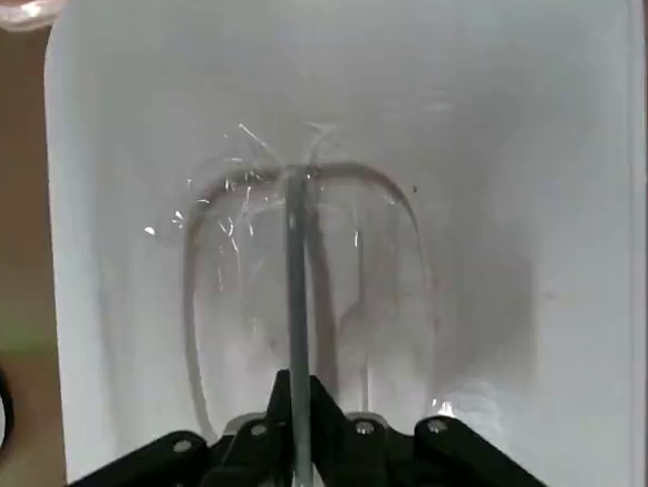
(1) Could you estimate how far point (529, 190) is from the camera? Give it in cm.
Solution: 17.0
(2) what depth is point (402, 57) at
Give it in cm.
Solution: 17.2
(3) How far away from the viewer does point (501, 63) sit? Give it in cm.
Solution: 16.6
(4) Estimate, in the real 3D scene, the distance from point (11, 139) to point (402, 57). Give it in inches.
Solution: 20.6
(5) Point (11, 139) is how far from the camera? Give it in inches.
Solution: 20.0
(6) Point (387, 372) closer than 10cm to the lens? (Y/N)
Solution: N
